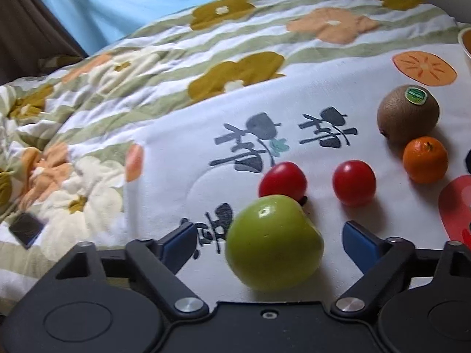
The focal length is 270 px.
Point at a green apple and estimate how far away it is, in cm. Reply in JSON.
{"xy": [273, 245], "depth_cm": 12.0}
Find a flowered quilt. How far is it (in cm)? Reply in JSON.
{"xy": [59, 159], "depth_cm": 59.3}
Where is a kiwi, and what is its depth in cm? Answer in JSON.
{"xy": [407, 114], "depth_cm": 19.5}
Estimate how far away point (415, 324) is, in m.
0.049
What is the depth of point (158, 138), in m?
0.265
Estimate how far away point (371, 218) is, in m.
0.179
